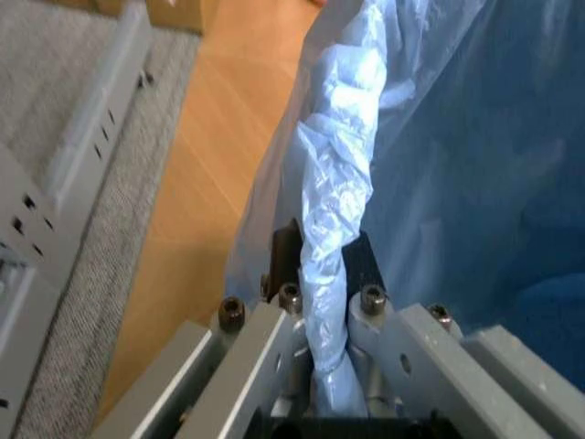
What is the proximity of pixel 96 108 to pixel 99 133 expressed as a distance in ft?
0.095

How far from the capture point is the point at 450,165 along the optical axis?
0.680ft

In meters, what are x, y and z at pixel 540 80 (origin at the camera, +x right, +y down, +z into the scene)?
(0.142, -0.059, 0.164)

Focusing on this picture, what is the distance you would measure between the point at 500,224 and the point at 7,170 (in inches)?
18.23

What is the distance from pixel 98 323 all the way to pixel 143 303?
63mm

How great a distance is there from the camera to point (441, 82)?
0.181 meters

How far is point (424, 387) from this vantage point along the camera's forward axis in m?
0.070

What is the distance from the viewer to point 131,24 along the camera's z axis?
0.550m

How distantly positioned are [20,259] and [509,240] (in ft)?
1.595

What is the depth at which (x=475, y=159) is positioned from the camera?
199 millimetres

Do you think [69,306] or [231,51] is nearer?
[69,306]

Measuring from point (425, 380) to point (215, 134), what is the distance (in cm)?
57.7

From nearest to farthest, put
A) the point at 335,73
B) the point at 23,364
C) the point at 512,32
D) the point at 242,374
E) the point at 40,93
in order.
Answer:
the point at 242,374
the point at 335,73
the point at 512,32
the point at 23,364
the point at 40,93

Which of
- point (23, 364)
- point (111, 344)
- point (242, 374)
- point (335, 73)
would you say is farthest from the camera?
point (111, 344)

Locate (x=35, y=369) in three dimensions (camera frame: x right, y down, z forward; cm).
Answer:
(-33.9, 14.9, 38.4)

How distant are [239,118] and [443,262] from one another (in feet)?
1.594

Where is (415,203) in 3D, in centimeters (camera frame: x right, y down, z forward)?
(9.7, -1.0, 22.6)

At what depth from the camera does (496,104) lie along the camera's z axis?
17.9 centimetres

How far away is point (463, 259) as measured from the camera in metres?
0.225

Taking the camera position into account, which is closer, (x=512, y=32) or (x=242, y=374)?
(x=242, y=374)

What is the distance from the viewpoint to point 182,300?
0.450 metres

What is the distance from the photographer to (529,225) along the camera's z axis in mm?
195

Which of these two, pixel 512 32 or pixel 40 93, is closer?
pixel 512 32
